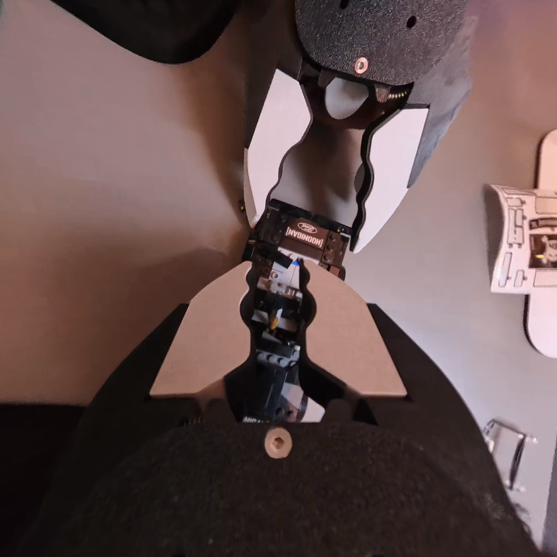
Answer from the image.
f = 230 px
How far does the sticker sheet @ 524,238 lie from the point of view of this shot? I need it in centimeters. about 21.4 cm
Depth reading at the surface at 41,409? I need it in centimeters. about 16.0 cm
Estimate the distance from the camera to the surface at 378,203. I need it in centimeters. about 15.0 cm
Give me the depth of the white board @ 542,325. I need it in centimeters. about 22.4 cm
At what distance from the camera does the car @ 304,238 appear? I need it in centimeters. about 17.0 cm
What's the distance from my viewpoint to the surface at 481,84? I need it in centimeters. about 22.9 cm
